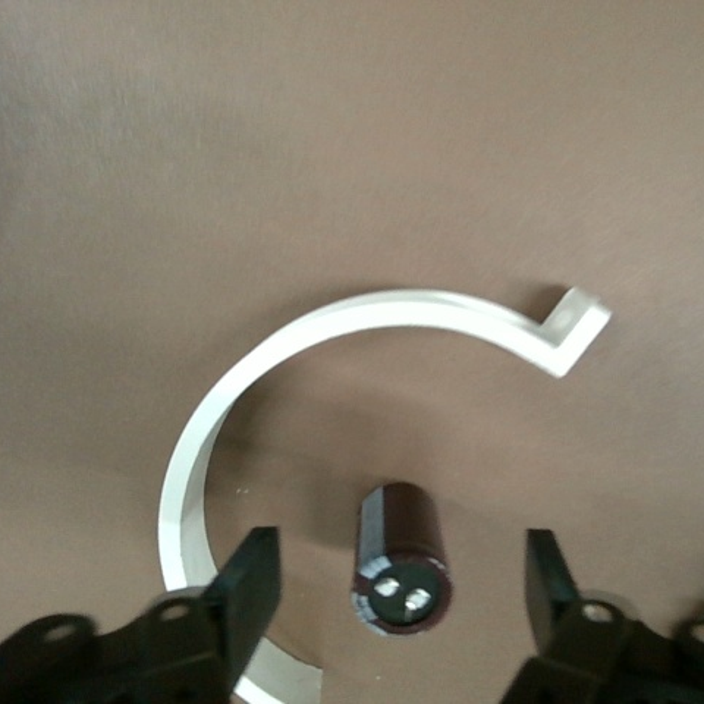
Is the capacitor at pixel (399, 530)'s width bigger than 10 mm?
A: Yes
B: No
A: Yes
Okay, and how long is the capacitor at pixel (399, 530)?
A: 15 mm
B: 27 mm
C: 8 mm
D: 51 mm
D: 51 mm
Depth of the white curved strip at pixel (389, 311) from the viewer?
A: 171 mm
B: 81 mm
A: 171 mm
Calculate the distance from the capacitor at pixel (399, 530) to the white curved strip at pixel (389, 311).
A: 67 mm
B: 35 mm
A: 67 mm
